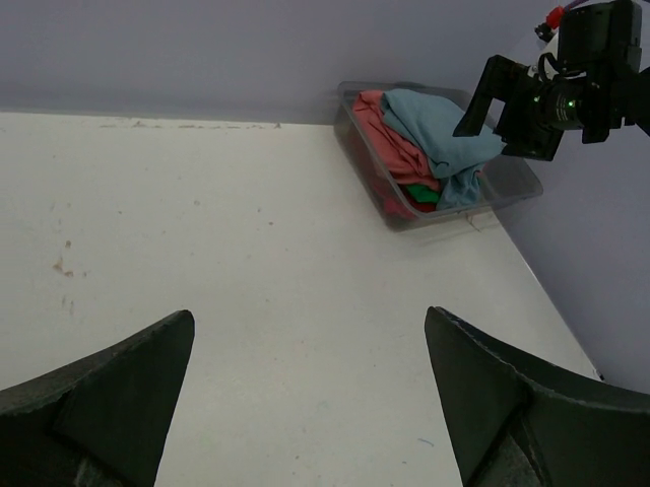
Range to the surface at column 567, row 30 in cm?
40.8
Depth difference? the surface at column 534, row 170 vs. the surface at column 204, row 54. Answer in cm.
28.5
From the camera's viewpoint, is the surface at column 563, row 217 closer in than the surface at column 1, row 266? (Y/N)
N
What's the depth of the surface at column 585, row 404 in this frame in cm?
6.1
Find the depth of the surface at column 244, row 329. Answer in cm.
48.6
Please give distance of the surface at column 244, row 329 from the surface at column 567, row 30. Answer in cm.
48.7
